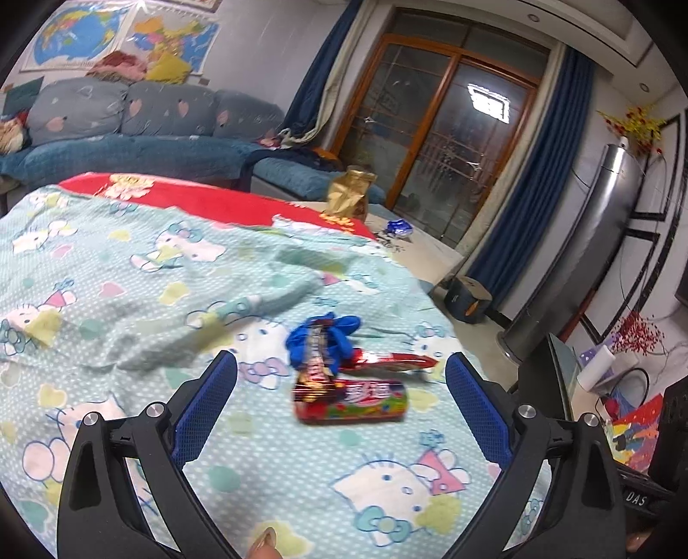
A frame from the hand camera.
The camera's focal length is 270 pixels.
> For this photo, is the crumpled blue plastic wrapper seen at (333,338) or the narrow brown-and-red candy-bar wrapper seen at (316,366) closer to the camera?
The narrow brown-and-red candy-bar wrapper.
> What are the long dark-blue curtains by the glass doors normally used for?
They are normally used to block light and give privacy.
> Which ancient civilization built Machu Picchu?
The Inca
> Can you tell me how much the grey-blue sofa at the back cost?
No, I can't tell its price.
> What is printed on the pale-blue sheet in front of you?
It has white cartoon cats with bows, along with hearts and small dots.
